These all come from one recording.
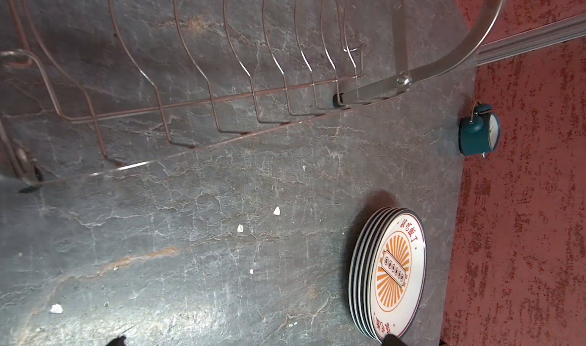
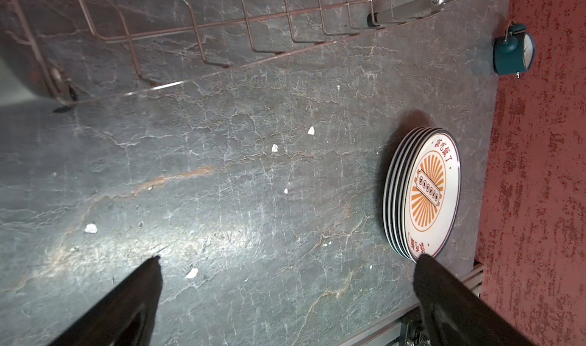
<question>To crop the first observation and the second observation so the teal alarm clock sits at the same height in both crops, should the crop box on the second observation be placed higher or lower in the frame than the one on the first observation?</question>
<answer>higher</answer>
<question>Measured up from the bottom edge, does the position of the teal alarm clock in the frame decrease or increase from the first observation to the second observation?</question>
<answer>increase</answer>
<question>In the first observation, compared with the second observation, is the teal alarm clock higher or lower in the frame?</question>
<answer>lower</answer>
